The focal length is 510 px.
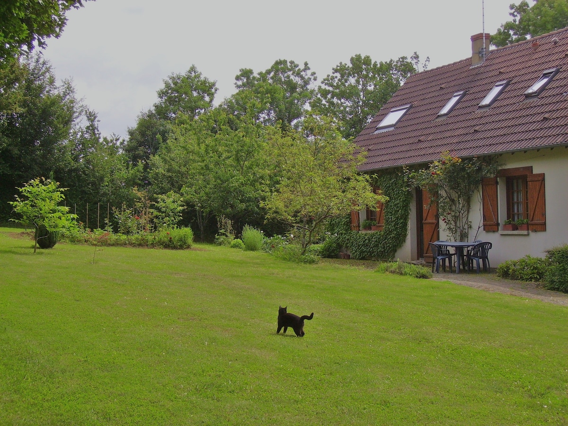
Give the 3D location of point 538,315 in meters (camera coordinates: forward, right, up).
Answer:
(8.06, 4.01, -1.62)

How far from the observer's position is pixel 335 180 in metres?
15.1

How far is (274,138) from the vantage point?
15977 mm

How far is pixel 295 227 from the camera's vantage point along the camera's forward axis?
1708 cm

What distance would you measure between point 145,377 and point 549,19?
3132cm

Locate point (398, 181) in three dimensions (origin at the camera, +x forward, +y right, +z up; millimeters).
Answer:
(16875, 3787, 1039)

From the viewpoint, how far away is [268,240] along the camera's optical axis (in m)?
19.6

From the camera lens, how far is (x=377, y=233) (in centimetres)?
1756

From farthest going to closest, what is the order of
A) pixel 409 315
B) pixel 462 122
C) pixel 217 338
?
pixel 462 122
pixel 409 315
pixel 217 338

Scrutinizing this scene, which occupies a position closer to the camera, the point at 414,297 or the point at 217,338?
the point at 217,338

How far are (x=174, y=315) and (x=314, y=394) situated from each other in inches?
127

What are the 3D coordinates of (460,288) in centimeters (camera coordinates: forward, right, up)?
(1059, 366, -157)

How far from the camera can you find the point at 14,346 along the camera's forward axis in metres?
5.31

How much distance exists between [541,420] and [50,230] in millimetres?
12799

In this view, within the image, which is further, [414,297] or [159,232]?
[159,232]

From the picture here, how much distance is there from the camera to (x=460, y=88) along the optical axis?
1811 centimetres

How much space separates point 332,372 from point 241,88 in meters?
43.5

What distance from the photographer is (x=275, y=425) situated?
3885 mm

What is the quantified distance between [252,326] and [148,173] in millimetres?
25944

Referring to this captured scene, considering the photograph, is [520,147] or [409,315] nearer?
[409,315]

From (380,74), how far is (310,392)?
3704 centimetres

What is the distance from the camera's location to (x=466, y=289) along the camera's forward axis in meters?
10.5

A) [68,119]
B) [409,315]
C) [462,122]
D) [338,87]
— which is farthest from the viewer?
[338,87]
